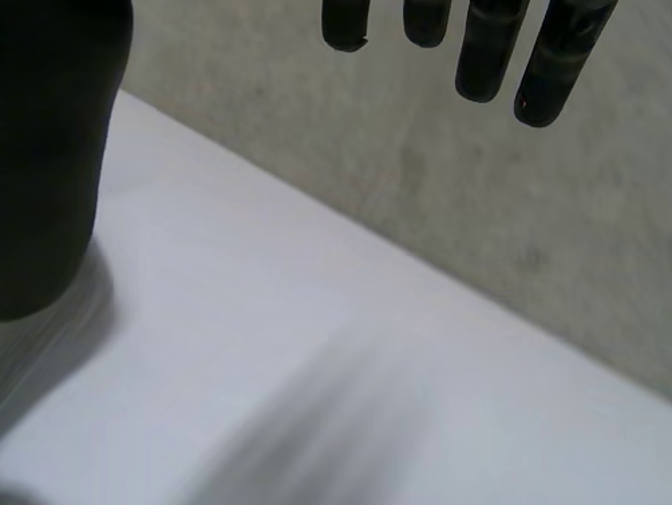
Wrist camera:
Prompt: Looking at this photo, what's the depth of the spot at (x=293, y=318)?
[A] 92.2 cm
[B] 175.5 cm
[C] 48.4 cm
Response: [C] 48.4 cm

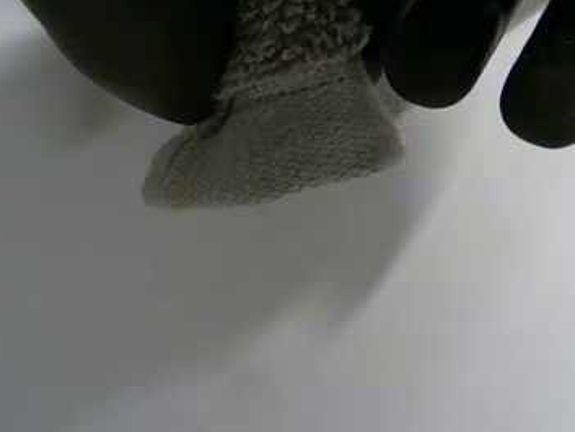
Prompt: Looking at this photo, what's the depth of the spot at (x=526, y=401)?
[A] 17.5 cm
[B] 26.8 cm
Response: [B] 26.8 cm

